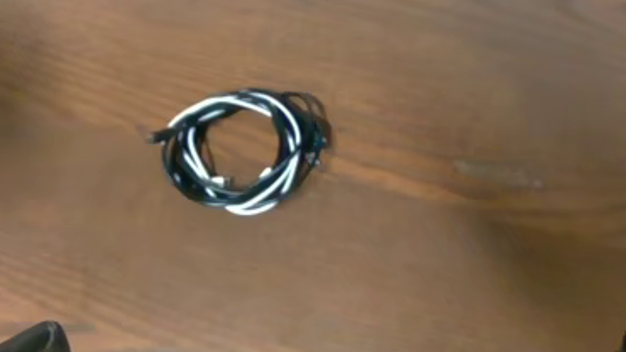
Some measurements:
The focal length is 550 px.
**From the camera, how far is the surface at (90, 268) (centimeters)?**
Approx. 48.8 centimeters.

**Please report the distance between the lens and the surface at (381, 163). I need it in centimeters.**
Approx. 51.3 centimeters.

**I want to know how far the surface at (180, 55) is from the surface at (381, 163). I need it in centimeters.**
Approx. 24.3 centimeters.

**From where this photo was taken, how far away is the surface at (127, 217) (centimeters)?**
Approx. 50.6 centimeters.

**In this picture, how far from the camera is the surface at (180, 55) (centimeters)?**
Approx. 58.0 centimeters.

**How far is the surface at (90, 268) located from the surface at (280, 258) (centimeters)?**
Approx. 16.7 centimeters.

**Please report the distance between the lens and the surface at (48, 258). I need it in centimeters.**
Approx. 49.4 centimeters.

